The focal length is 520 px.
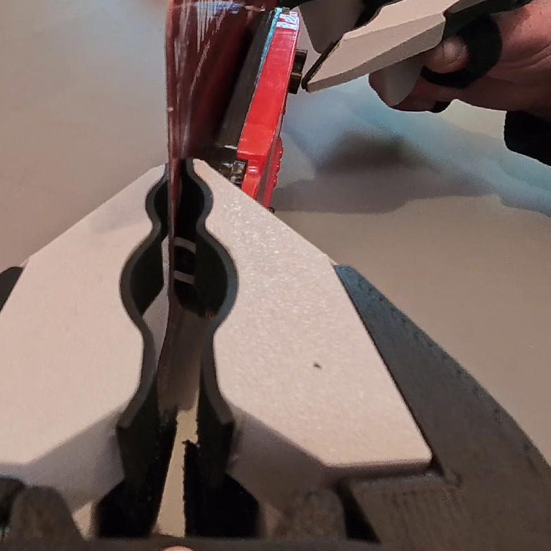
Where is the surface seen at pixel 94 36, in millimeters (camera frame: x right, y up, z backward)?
(-119, 157, -310)

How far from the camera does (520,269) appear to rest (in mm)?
319

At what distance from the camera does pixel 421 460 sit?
0.233 ft

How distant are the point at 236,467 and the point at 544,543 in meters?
0.035

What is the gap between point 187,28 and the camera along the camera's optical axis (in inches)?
4.54

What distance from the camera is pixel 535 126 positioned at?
0.351 m

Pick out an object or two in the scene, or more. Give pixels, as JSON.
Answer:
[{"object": "red backing card", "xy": [223, 14]}]

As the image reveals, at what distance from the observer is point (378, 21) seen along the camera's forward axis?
235 millimetres

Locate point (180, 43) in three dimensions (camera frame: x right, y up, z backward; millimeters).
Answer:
(-22, 52, -111)

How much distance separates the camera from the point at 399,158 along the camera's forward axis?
0.347 m

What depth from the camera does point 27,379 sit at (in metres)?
0.070

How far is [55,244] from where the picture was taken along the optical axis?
3.71 inches
